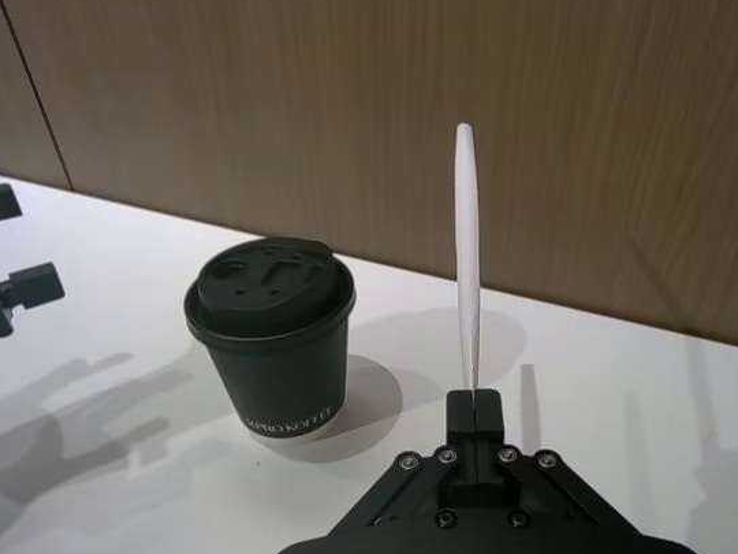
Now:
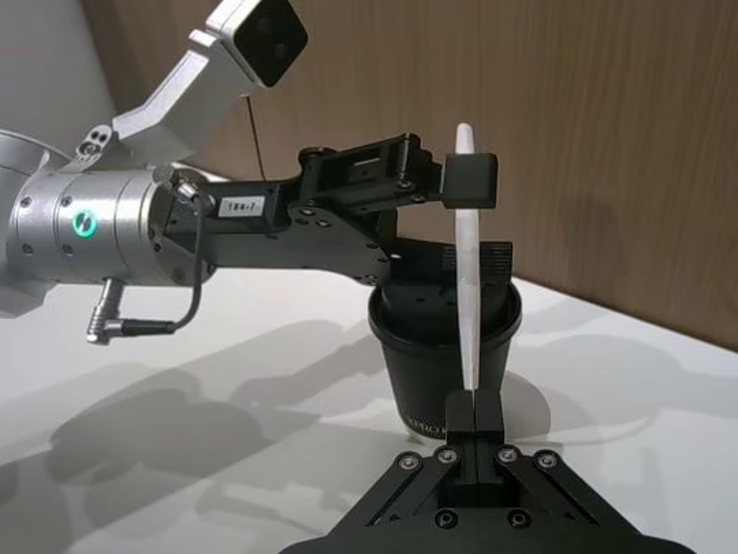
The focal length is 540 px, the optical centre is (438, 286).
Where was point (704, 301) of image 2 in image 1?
[539, 261]
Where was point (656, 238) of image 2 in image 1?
[489, 205]
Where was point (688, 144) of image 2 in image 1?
[506, 109]
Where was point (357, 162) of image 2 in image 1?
moved
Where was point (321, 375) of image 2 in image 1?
[149, 389]
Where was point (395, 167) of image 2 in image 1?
moved
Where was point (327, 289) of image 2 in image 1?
[151, 293]
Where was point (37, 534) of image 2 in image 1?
out of view
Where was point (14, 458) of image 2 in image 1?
out of view
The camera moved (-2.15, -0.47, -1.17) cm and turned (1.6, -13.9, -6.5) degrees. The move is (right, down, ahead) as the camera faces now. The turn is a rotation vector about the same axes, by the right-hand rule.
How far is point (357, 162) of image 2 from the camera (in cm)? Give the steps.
Same point in image 1: it moved, so can't triangulate
Estimated depth ~ 20.2 cm
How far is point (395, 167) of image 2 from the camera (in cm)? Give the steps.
Same point in image 1: it moved, so can't triangulate
Estimated depth ~ 19.2 cm
